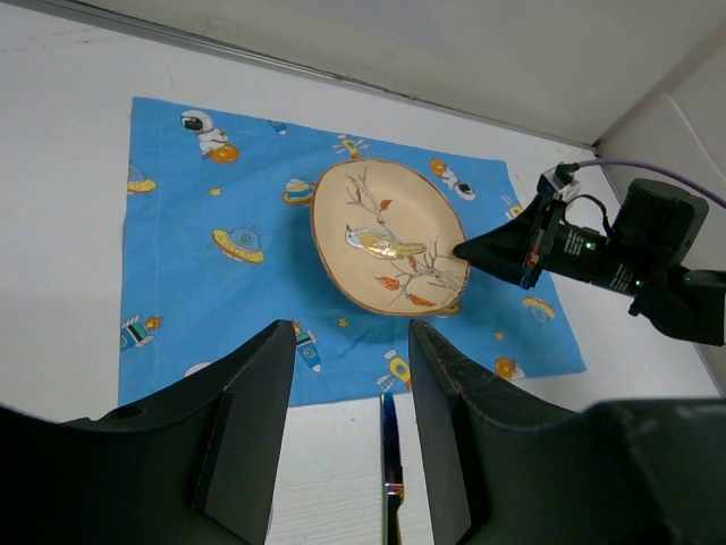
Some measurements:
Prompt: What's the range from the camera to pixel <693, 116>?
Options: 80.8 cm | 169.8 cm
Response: 80.8 cm

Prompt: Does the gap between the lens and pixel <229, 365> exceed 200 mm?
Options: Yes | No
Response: No

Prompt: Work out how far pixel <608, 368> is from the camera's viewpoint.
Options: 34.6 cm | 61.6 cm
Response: 61.6 cm

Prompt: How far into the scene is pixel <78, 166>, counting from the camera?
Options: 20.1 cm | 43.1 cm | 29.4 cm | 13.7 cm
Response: 43.1 cm

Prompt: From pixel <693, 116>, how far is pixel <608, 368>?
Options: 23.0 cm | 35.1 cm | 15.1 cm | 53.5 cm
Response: 53.5 cm

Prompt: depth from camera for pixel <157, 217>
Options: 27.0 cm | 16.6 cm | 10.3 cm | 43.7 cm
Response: 43.7 cm

